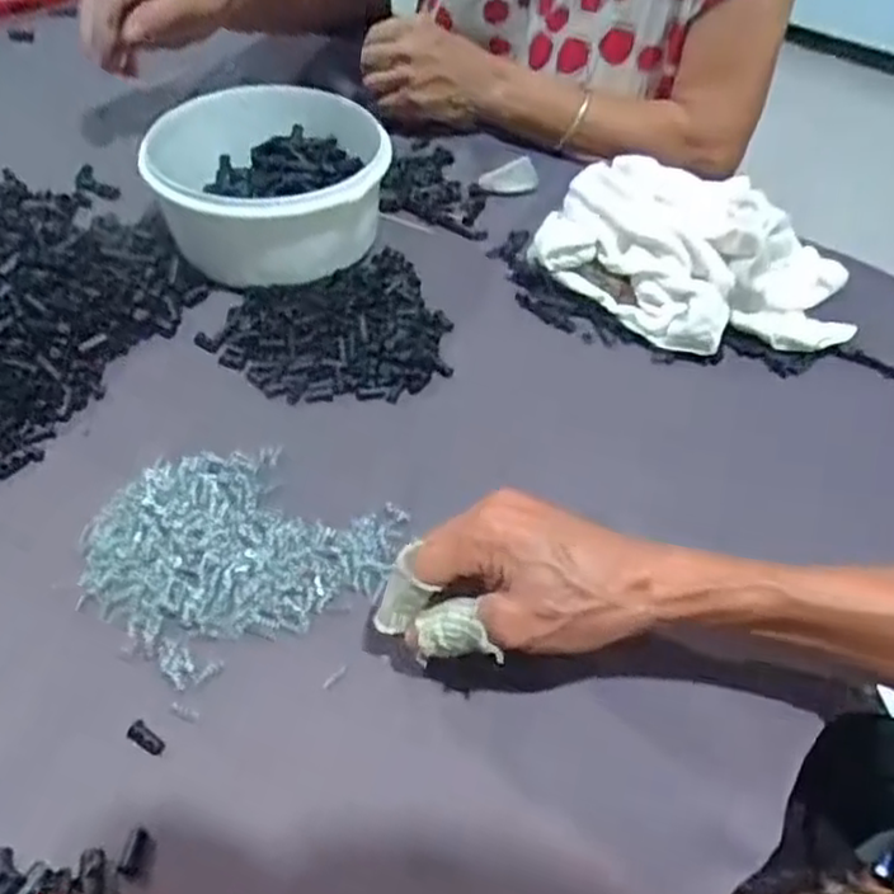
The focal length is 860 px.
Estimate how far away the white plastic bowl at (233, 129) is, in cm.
59.8
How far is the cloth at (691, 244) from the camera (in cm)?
57.1
